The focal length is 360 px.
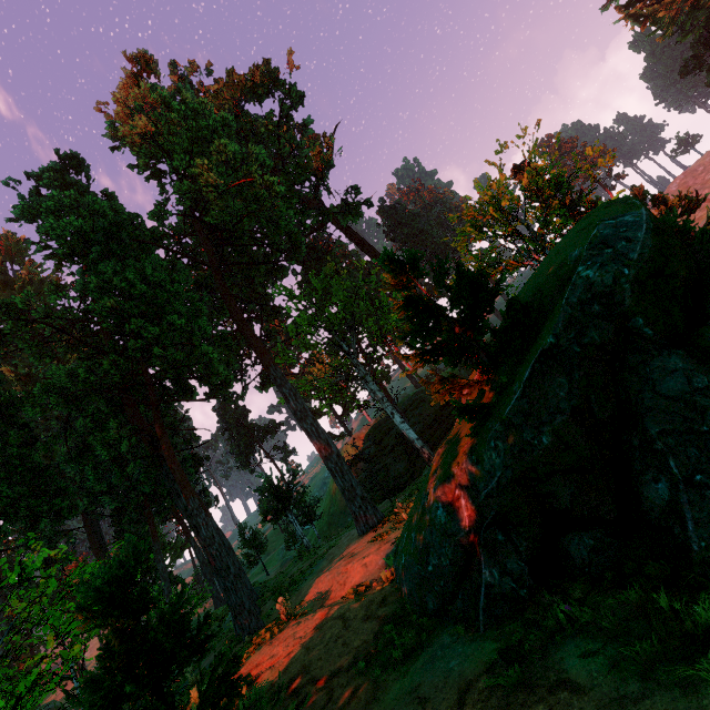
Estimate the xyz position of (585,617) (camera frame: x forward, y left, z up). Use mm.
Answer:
(3887, -2520, -2873)

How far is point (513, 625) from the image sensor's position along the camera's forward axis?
4559mm

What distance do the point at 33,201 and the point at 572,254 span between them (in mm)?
35816

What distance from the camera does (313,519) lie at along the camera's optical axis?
35406 mm

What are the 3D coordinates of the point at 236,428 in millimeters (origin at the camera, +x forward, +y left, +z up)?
(53281, 17733, -11073)

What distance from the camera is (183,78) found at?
43719 mm

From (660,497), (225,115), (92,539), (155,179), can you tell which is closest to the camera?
(660,497)

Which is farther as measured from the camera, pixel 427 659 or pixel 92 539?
pixel 92 539

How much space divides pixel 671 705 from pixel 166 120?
35.6 meters

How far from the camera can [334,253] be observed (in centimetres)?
4178

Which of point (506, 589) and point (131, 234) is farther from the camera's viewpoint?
point (131, 234)

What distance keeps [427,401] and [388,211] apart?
3794cm

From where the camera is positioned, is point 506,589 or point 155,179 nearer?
point 506,589

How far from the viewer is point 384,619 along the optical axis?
7809 millimetres

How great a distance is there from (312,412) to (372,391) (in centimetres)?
3228

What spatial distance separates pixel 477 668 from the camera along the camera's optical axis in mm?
4363

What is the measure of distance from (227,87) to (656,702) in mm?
38904

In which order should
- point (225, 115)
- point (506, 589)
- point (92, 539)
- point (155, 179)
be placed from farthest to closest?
point (92, 539)
point (155, 179)
point (225, 115)
point (506, 589)

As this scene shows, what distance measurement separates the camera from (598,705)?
9.99ft

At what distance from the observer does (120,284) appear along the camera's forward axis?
1748 cm

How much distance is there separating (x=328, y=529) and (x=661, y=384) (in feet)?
128

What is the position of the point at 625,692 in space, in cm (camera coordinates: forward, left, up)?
(302, -229, -287)

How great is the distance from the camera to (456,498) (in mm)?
6305
